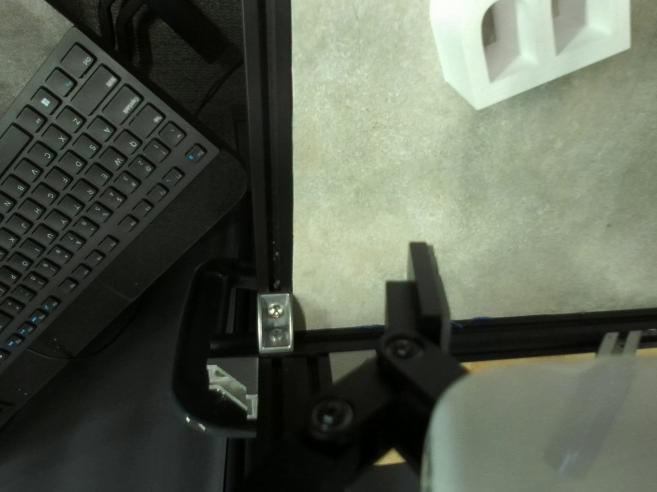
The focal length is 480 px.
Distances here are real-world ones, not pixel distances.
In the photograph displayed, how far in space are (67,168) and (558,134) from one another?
35.5 cm

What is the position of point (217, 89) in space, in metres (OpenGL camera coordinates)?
(-0.239, 0.340, -1.080)

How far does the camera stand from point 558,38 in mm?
185

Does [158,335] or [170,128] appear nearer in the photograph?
[170,128]

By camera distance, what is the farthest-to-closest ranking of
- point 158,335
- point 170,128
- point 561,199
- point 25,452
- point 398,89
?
1. point 158,335
2. point 25,452
3. point 170,128
4. point 561,199
5. point 398,89

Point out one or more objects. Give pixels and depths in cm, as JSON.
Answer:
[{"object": "black keyboard", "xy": [51, 201], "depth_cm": 41.0}]

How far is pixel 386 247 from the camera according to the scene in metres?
0.272

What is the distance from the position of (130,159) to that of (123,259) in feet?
0.338

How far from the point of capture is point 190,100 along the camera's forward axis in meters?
1.097

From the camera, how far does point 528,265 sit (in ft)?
0.956

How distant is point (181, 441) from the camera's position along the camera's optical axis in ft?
2.251

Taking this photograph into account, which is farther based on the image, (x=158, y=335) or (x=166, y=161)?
(x=158, y=335)

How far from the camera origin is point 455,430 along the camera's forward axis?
0.071 meters

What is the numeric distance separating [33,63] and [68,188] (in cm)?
9.4

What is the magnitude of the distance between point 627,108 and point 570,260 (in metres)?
0.096

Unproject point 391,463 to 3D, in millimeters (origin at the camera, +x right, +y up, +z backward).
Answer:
(52, -182, -402)

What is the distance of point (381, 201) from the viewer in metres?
0.255

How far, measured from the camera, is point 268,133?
0.762 ft
